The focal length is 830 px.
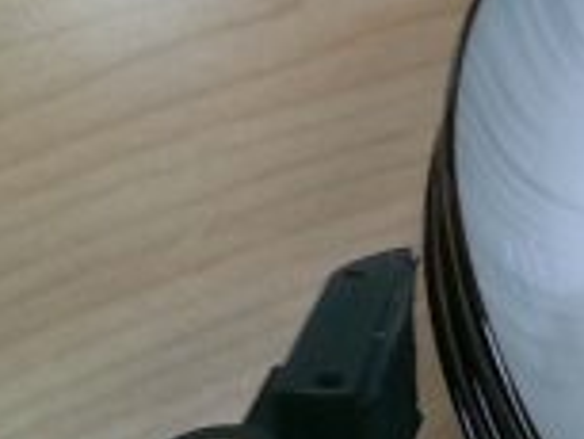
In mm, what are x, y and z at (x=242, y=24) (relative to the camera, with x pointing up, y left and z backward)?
(42, 9, -191)

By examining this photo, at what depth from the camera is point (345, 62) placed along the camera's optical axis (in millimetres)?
184

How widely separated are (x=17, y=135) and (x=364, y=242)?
2.72 inches

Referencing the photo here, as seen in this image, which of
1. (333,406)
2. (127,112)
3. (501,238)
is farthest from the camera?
(127,112)

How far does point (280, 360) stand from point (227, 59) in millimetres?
71

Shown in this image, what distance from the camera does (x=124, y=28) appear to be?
0.625 feet

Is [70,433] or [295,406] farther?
[70,433]

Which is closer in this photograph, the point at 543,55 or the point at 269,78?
the point at 543,55

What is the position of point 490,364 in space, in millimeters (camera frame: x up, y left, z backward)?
(-16, -21, -87)

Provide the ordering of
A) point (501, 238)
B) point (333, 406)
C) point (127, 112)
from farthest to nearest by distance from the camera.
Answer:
point (127, 112) → point (501, 238) → point (333, 406)

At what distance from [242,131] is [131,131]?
21 millimetres

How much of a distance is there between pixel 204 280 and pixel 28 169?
0.134 ft

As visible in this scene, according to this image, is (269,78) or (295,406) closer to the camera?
(295,406)

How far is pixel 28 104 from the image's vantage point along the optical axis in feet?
0.59

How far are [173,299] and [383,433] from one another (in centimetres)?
8.2

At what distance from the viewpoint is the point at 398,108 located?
0.18 m

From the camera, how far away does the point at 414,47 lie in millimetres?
187

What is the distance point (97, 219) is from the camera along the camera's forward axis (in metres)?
0.16

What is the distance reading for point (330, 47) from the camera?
187mm

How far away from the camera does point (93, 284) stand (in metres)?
0.16

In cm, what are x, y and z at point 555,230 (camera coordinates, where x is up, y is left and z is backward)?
(-0.2, -4.4, -13.5)

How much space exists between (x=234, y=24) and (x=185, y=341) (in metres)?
0.08

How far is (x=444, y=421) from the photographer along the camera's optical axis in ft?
0.45
